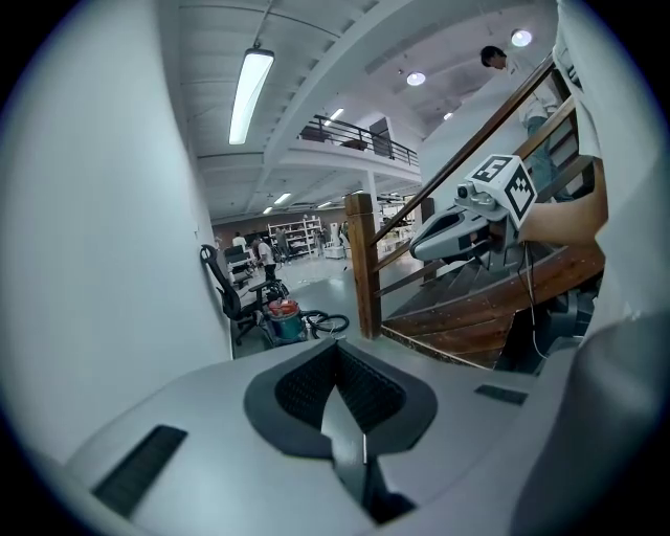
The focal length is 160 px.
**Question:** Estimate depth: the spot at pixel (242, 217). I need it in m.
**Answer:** 5.195 meters

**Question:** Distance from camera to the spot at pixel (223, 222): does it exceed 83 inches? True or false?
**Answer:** true

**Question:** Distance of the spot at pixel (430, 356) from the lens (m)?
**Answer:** 1.080 meters

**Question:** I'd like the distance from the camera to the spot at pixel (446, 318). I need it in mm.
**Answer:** 926 millimeters

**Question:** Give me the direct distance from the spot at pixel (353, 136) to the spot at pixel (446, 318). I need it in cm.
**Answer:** 461.5 centimeters

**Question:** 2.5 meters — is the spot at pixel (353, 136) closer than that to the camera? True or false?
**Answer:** false

